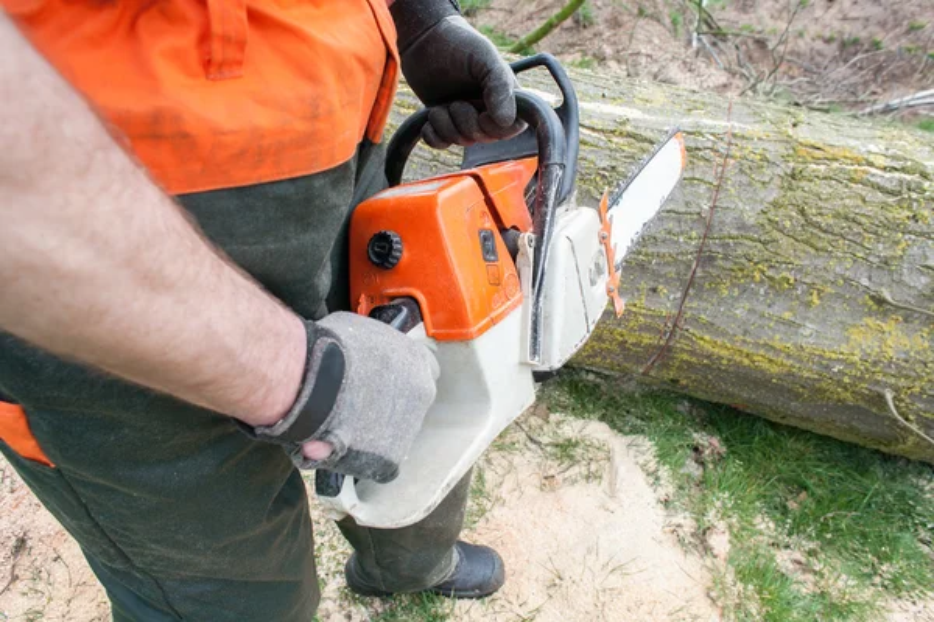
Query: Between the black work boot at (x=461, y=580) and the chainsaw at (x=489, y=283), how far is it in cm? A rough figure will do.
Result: 57 centimetres
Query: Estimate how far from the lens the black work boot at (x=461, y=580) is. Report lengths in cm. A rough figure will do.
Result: 117 centimetres
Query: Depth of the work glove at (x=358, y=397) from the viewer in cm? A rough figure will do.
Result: 62 centimetres
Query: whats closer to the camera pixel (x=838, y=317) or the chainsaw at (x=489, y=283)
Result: The chainsaw at (x=489, y=283)
